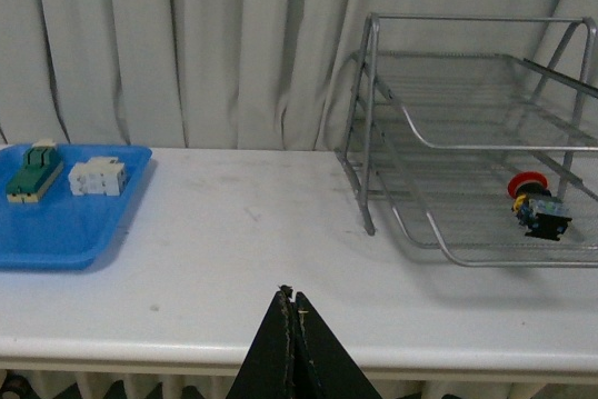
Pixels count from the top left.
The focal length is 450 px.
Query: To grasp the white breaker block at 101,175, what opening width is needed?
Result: 8.2 centimetres
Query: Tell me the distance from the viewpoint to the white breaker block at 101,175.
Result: 65.8 centimetres
